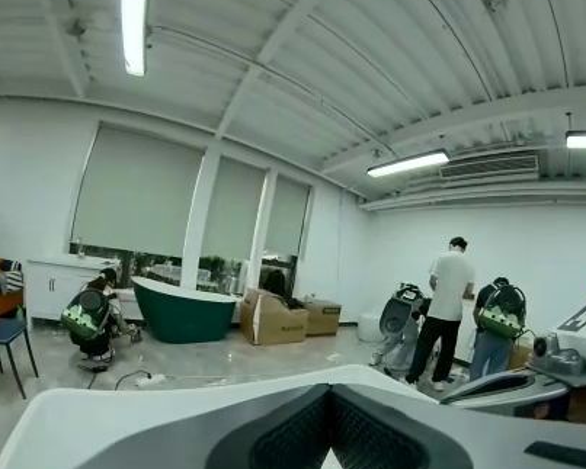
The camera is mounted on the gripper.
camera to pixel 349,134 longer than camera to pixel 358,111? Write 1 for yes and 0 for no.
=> 1
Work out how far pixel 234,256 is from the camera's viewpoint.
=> approx. 3.33 m
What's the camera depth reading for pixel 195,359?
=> approx. 1.91 m
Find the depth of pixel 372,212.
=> approx. 4.54 m
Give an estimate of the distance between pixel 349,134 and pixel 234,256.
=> approx. 2.36 m
